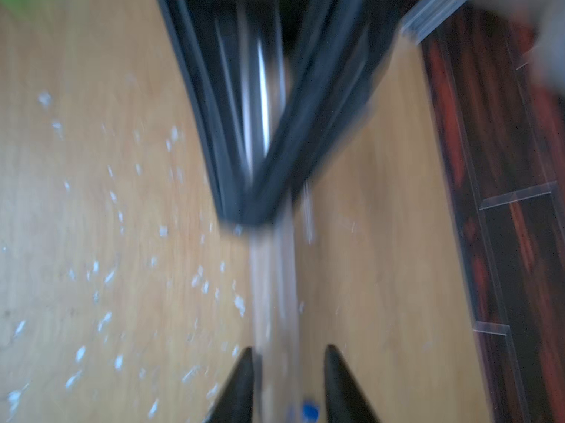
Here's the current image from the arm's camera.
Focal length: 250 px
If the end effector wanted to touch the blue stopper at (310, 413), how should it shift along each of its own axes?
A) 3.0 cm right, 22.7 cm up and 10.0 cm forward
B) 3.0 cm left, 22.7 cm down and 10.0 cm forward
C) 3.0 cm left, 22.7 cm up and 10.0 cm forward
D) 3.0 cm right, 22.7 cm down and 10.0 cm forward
D) 3.0 cm right, 22.7 cm down and 10.0 cm forward
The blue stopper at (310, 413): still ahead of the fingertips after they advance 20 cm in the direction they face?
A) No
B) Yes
A) No
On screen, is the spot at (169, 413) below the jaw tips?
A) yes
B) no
A) yes
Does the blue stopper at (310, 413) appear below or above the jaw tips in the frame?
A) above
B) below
B) below
